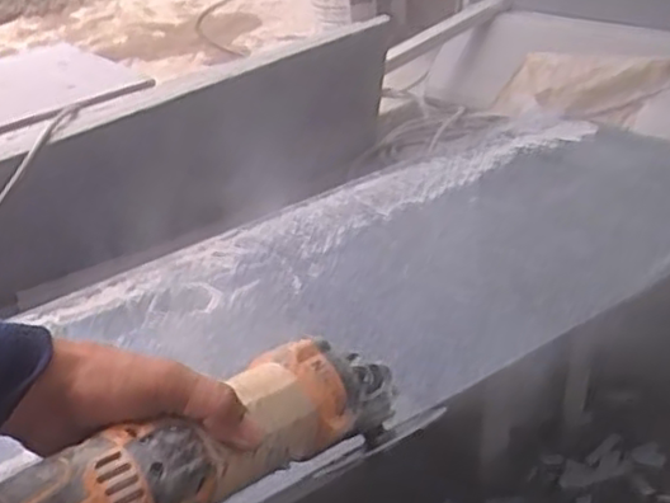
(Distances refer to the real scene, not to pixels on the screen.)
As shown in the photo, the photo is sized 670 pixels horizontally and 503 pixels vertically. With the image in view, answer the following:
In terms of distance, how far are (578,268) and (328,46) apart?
710mm

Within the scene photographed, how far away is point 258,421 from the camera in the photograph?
479 mm

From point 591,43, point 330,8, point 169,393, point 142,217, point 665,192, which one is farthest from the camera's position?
point 330,8

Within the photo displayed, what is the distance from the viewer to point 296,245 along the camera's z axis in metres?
0.901

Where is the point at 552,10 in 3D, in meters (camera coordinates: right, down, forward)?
(0.440, -0.488, 1.799)

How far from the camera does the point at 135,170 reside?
1.166m

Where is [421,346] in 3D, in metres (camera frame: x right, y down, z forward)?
(0.073, 0.081, 0.717)

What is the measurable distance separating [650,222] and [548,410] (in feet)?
0.739

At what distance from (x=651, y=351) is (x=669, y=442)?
14.1 centimetres

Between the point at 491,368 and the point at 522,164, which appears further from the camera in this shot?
the point at 522,164

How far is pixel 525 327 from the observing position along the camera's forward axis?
0.734 m

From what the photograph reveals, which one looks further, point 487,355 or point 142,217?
point 142,217

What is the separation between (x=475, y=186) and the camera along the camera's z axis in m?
0.999

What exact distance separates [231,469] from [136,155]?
797 millimetres

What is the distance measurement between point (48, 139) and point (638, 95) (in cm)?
100.8

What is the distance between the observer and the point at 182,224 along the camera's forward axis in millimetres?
1118

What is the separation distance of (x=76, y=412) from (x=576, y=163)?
2.409ft

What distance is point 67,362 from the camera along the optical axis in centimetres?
44.4

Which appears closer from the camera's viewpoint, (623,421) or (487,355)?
(487,355)

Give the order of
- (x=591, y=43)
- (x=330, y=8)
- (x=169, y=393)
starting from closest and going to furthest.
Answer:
1. (x=169, y=393)
2. (x=591, y=43)
3. (x=330, y=8)

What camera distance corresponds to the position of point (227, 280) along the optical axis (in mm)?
849

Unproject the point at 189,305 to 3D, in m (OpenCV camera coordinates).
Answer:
(-0.145, 0.054, 0.820)

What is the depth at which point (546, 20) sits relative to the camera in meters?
1.778
